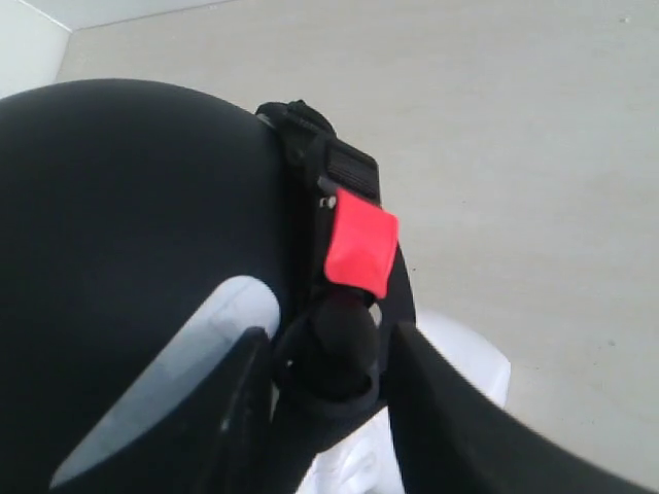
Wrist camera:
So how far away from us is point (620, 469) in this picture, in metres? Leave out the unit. 0.354
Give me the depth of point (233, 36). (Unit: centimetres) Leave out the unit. 70.1
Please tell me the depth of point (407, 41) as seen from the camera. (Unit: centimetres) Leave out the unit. 55.4
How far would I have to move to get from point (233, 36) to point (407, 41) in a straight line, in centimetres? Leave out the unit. 26.8
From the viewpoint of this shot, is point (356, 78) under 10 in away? no
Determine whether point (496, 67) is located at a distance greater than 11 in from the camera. yes
